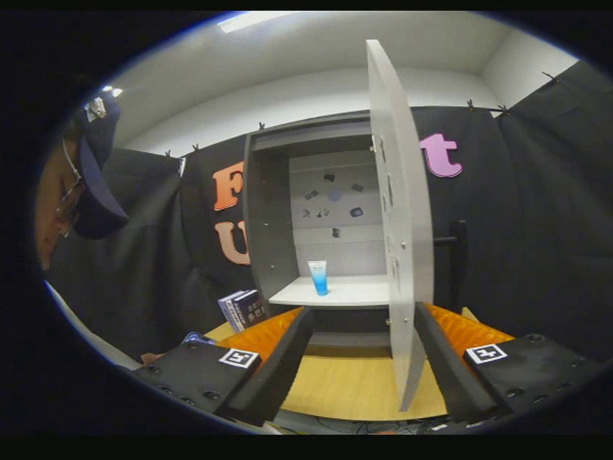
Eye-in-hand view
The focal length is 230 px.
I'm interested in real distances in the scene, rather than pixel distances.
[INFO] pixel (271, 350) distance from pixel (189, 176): 131.5 centimetres.
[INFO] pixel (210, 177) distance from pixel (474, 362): 124.5 centimetres.
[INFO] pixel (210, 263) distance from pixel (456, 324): 115.5 centimetres.
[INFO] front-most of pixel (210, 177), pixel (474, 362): Pixel (474, 362).
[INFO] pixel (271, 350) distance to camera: 9.5 centimetres.
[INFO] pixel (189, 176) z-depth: 115.1 centimetres.
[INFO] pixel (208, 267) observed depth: 108.6 centimetres.
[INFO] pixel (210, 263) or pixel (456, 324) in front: Pixel (456, 324).
